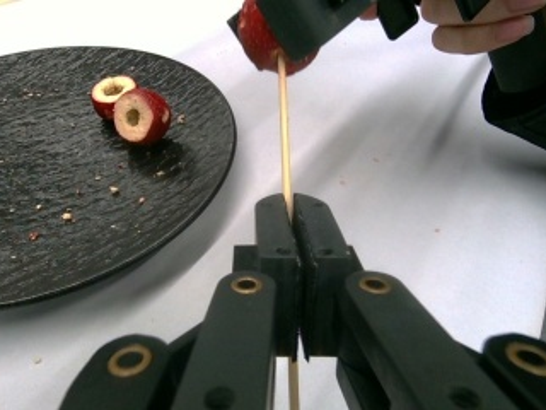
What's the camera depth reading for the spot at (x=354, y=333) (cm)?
7 centimetres.

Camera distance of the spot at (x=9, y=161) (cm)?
20 centimetres.

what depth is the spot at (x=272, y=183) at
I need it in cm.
22 centimetres.

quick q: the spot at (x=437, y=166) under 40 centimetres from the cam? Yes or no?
Yes.

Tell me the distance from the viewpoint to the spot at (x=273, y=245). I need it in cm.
8 centimetres.

